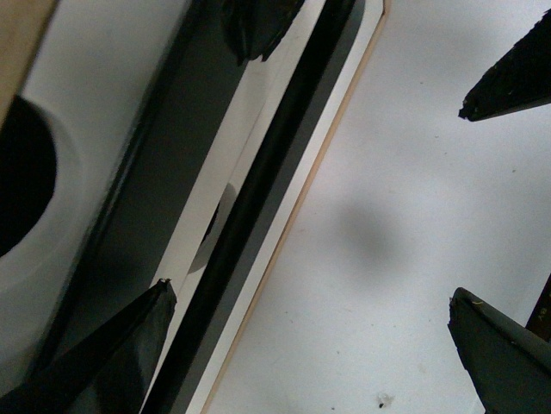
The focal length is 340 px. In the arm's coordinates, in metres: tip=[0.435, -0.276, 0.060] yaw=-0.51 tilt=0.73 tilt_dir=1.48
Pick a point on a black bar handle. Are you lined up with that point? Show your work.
Black bar handle: pixel (254, 216)
Where the gripper would land if lowered vertically: (355, 271)
Gap right in the picture: about -0.006 m
Gap up in the picture: about 0.016 m
Picture right, in the arm's axes = (cos(yaw), sin(yaw)) = (cos(-0.51), sin(-0.51)) = (0.873, -0.488)
Picture up, in the arm's axes = (-sin(yaw), cos(yaw)) = (0.488, 0.873)
Move = gap right * picture right + gap up * picture up = -0.006 * (0.873, -0.488) + 0.016 * (0.488, 0.873) = (0.003, 0.017) m
Target = tip + move = (0.435, -0.276) + (0.003, 0.017) = (0.438, -0.259) m
Length of the move = sqrt(0.003^2 + 0.017^2) = 0.017 m
Lined up (within 0.02 m)? 0.017 < 0.02, so yes
